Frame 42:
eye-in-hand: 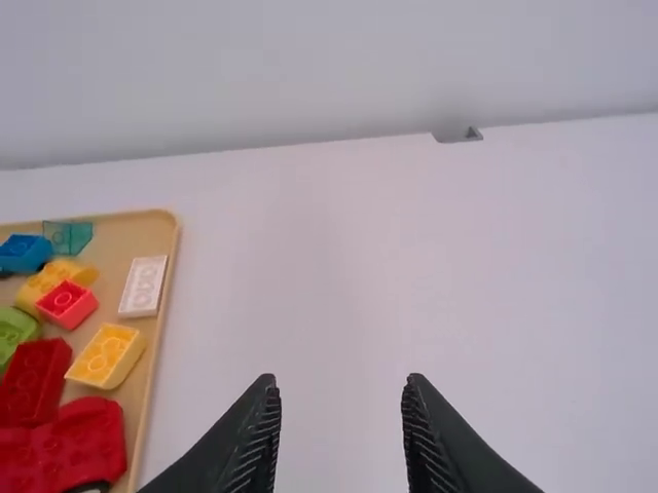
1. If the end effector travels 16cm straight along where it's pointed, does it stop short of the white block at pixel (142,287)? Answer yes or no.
Yes
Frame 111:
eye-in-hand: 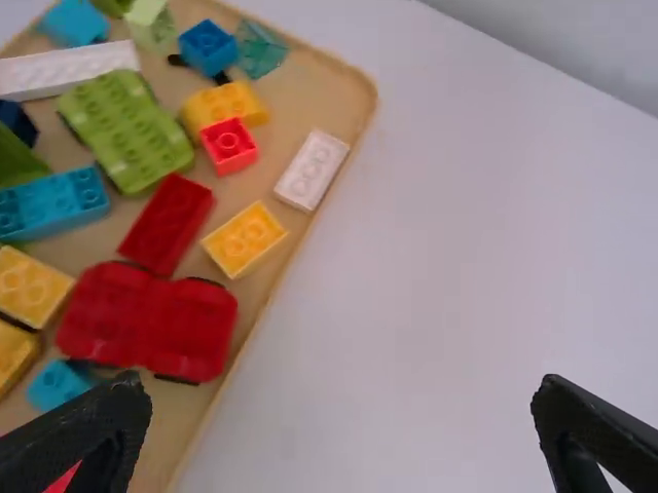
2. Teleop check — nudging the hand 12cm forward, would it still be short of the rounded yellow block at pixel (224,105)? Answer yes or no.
Yes
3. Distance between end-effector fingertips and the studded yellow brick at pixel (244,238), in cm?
The gap between the jaw tips and the studded yellow brick at pixel (244,238) is about 18.3cm.
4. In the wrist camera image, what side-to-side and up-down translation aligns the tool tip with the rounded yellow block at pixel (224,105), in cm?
You point straight at the rounded yellow block at pixel (224,105) after moving 8.5cm to the left and 3.8cm up.
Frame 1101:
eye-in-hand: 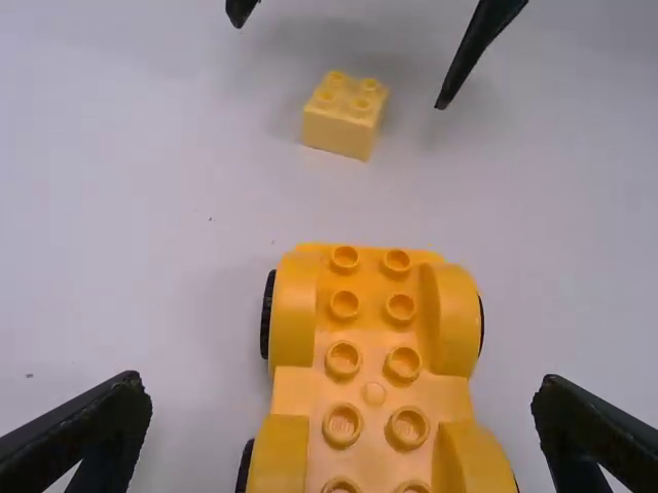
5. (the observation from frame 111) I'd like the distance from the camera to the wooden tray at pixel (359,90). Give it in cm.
The distance between the lens and the wooden tray at pixel (359,90) is 34.5cm.
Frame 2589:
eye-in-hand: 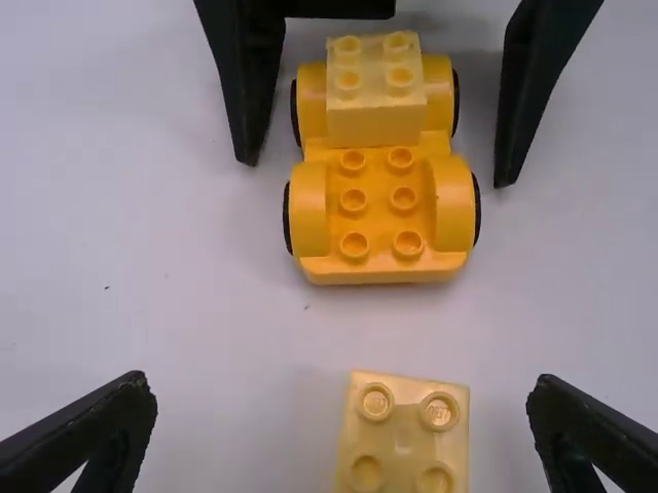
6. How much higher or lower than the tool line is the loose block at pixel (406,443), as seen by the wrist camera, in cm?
In the wrist view, the vertical jog that puts the tool tip in line with the loose block at pixel (406,443) is 1.5cm down.
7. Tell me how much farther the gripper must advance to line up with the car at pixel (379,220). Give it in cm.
To be level with the car at pixel (379,220), the gripper must still advance 5.0cm.
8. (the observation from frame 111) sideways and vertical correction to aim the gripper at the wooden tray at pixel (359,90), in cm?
To center the wooden tray at pixel (359,90) on the tool axis, the gripper moves 1.8cm to the right and 4.4cm up.
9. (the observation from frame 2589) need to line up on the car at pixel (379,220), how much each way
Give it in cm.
The gripper is lined up with the car at pixel (379,220) once it moves 1.3cm to the right and 2.5cm up.
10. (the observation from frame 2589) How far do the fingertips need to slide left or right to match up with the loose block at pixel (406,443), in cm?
The lateral move that lines the hand up with the loose block at pixel (406,443) is 1.7cm to the right.
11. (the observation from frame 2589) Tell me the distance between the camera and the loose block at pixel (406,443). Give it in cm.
The picture puts the loose block at pixel (406,443) at a depth of 10.1cm.
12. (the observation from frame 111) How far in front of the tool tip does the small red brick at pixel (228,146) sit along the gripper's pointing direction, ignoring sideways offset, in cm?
Projected onto the approach axis, the distance from the fingertips to the small red brick at pixel (228,146) comes to 22.7cm.
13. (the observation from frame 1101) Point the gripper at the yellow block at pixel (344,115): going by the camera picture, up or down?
In image space, the end effector points at the yellow block at pixel (344,115) after moving up.
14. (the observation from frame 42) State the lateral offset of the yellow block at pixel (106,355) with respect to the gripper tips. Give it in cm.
The lateral move that lines the hand up with the yellow block at pixel (106,355) is 17.4cm to the left.
